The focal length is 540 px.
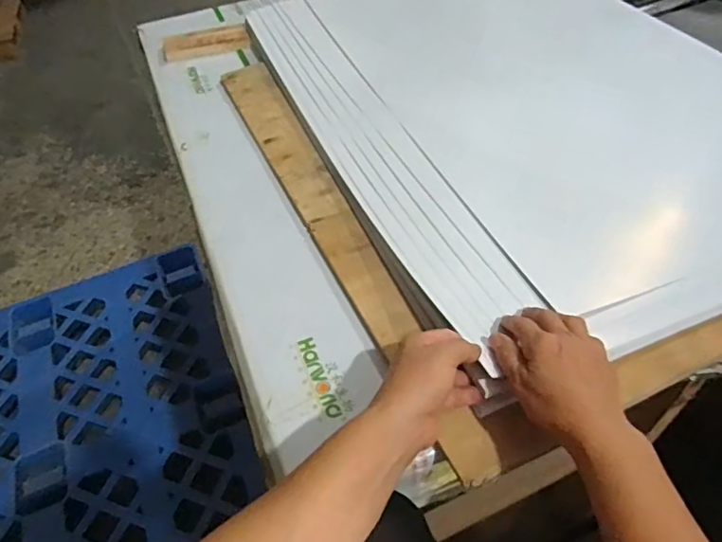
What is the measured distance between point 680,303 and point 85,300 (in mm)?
1475

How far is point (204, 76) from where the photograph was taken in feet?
3.052

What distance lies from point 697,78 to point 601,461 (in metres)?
0.755

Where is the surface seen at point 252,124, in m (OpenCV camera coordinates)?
(-0.166, -0.224, 0.831)

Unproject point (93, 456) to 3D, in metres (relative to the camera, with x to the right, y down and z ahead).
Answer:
(-0.611, 0.423, 1.243)

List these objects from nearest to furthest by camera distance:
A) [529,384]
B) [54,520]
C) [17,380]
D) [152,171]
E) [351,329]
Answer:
[529,384]
[351,329]
[54,520]
[17,380]
[152,171]

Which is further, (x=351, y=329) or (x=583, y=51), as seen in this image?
(x=583, y=51)

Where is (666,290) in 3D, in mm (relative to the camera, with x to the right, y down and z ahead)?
(316, 20, 563)

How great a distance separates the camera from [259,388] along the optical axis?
53.6cm

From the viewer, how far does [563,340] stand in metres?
0.426

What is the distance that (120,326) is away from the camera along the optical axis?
1.478 metres

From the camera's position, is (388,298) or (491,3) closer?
(388,298)

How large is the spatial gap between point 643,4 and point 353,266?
0.895m

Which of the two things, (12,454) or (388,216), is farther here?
(12,454)

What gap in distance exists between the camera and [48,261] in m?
1.811

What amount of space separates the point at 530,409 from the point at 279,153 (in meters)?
0.518

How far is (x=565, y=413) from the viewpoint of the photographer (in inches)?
15.31

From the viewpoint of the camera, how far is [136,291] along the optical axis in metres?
1.547

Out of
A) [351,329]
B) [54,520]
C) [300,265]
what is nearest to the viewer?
[351,329]

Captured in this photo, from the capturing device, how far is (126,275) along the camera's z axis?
1.597 m

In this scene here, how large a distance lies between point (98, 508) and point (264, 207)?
0.865 meters

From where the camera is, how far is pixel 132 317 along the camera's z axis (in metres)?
1.494

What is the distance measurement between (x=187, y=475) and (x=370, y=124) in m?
0.897
